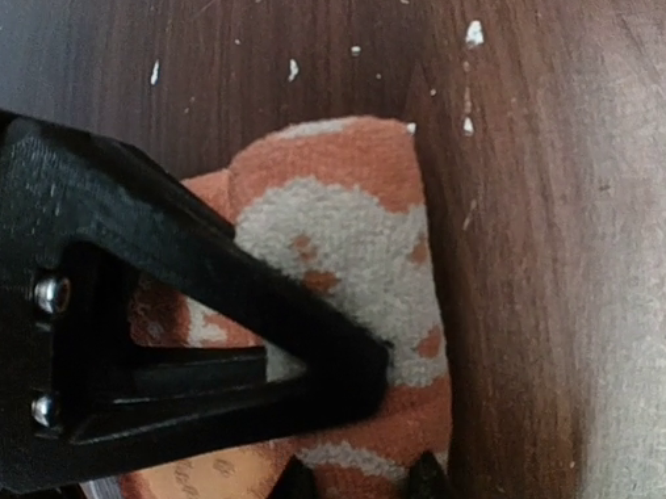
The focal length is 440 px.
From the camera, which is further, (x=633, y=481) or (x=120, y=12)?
(x=120, y=12)

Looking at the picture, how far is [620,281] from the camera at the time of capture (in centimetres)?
8.5

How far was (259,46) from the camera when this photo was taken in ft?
0.423

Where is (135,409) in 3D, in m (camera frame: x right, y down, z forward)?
(-0.038, 0.030, 0.075)

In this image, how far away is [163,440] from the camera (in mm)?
70

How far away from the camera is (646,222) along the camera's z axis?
82 mm

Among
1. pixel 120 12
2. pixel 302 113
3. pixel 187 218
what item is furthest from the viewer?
pixel 120 12

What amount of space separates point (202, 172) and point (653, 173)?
5.05 inches

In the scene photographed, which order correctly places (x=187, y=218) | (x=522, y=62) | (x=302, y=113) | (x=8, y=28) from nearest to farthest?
(x=187, y=218) → (x=522, y=62) → (x=302, y=113) → (x=8, y=28)

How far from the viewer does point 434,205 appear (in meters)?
0.105

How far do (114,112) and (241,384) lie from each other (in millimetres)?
128

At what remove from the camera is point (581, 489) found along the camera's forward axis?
3.42 inches

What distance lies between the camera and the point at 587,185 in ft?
0.290

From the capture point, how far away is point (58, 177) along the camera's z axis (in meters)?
0.055

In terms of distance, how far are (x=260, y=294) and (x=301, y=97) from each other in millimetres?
71

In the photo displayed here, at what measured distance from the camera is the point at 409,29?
0.352ft

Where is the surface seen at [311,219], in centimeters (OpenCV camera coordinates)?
(-0.4, -0.5, 8.0)

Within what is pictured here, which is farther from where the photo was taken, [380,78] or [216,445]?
[380,78]

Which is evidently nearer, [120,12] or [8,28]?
[120,12]

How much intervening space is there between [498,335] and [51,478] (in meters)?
0.098

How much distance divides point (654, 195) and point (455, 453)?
0.262ft

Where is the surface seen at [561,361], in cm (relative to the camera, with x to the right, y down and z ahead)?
(5.3, 2.6, 9.1)

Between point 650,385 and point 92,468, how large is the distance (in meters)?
0.118
